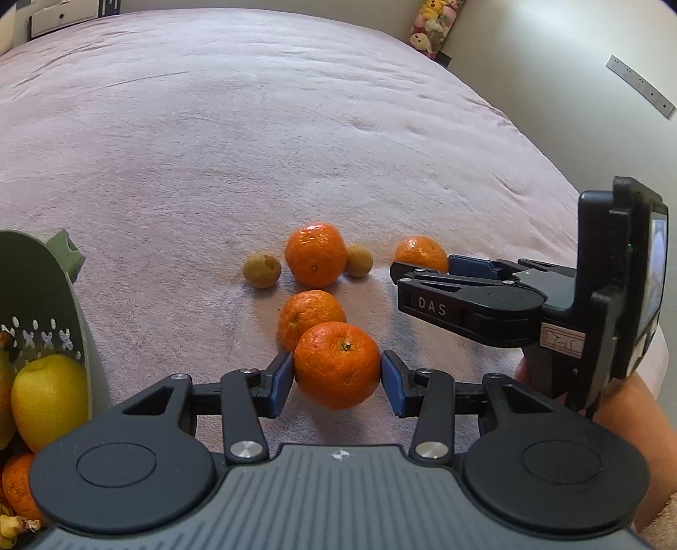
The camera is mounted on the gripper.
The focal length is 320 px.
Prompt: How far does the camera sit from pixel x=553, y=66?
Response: Approximately 44.1 in

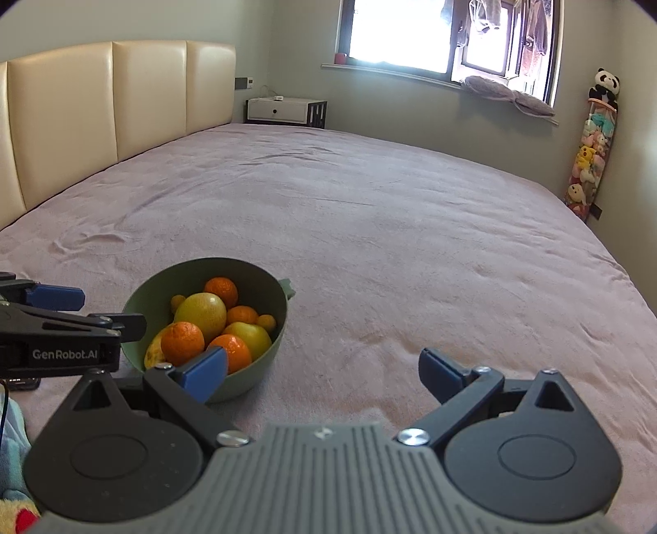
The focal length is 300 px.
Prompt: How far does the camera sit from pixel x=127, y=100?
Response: Approximately 35.4 in

